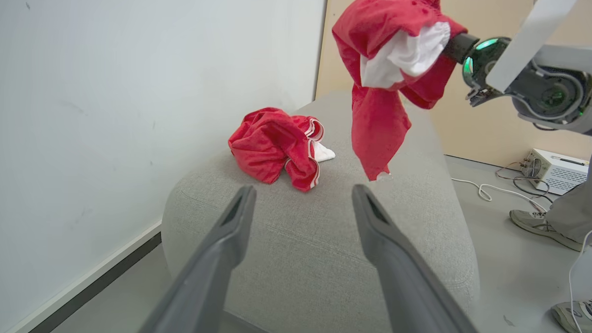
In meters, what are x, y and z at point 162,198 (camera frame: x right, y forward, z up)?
(-0.388, 0.692, -0.094)

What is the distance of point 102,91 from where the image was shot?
0.478m

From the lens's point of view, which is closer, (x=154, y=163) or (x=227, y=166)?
(x=227, y=166)

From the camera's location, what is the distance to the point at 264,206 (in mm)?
390

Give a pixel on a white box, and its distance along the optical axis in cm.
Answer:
(556,170), 108.5 cm

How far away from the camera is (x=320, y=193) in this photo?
1.335ft

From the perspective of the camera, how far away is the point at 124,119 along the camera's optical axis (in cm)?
53.5

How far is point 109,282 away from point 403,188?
736mm

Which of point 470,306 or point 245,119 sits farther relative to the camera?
point 245,119

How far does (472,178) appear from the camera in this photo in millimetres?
1216

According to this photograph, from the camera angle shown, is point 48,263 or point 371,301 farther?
point 48,263

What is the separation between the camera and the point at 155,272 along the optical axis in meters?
0.632

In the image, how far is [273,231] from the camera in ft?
1.200

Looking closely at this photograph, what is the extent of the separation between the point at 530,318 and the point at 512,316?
0.050 meters

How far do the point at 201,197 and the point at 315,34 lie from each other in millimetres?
1323

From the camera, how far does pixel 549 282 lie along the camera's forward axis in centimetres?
66.9

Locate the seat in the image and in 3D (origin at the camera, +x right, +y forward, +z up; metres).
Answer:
[318,251], at (0.032, 0.344, -0.124)

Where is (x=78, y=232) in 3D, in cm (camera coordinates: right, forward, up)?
(-46.8, 49.6, -14.1)

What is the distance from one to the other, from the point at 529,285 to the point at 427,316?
37.80 inches
